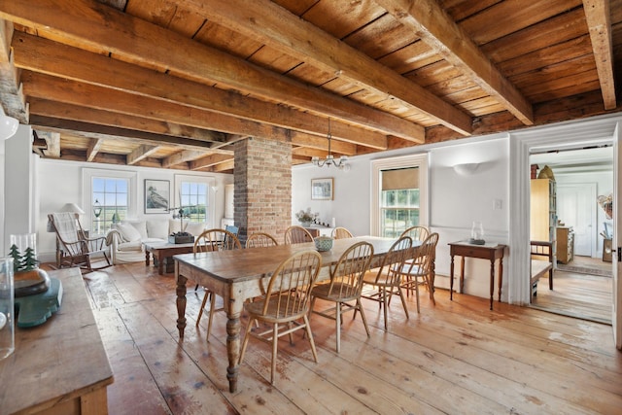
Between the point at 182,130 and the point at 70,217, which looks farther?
the point at 70,217

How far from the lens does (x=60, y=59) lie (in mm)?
2076

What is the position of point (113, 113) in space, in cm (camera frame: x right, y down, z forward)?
(-229, -109, 355)

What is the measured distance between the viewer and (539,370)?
2287 mm

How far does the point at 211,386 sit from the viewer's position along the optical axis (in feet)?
6.74

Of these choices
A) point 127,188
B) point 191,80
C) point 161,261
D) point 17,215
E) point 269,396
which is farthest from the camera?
point 127,188

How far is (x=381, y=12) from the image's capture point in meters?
1.76

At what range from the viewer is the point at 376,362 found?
7.86 ft

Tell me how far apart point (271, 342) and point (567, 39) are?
2.90 meters

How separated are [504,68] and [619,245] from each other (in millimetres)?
1809

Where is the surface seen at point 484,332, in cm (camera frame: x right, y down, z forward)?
(168, 121, 296)

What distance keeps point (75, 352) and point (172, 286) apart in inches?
144

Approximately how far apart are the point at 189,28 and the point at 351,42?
1053 millimetres

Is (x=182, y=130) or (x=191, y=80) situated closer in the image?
(x=191, y=80)

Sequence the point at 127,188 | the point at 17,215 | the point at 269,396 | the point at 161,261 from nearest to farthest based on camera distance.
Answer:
the point at 269,396 < the point at 17,215 < the point at 161,261 < the point at 127,188

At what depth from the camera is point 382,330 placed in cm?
298

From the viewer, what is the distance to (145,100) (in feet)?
10.1

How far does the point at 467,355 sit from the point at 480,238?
6.44 ft

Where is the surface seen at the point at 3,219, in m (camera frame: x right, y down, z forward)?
(-3.29, 0.12, 3.28)

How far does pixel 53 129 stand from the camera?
361 centimetres

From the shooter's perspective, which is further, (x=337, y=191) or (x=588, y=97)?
(x=337, y=191)

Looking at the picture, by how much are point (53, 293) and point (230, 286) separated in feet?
2.95

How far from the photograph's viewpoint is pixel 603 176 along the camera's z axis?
7211 millimetres
